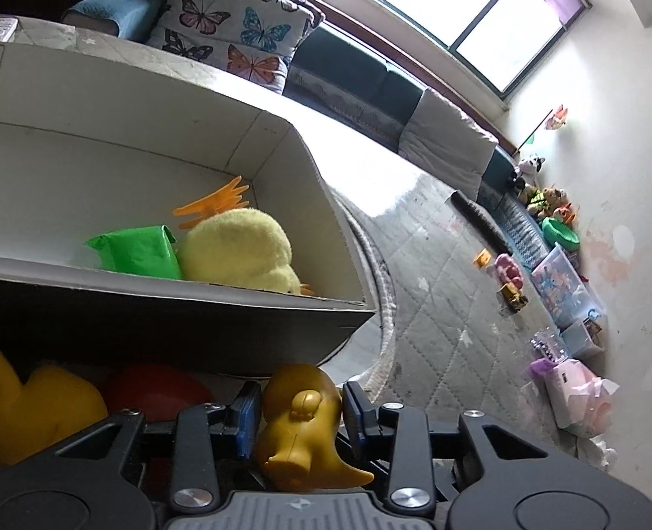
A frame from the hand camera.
How far is point 560,282 from me, looking through this camera? Tell me briefly. Roughly 171.9 centimetres.
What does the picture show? A gripper holds a yellow rubber toy near an open white box with a fuzzy yellow plush and a green packet inside, in a room with a sofa and scattered toys.
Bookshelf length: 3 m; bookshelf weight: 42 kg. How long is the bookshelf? The bookshelf is 3 m long.
Which sits further from the lens, point 124,101 or point 237,362? Tell me briefly. Point 124,101, I'd say.
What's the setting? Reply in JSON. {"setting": "a room with a sofa, a window and toys"}
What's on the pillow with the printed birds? They're butterflies, not birds.
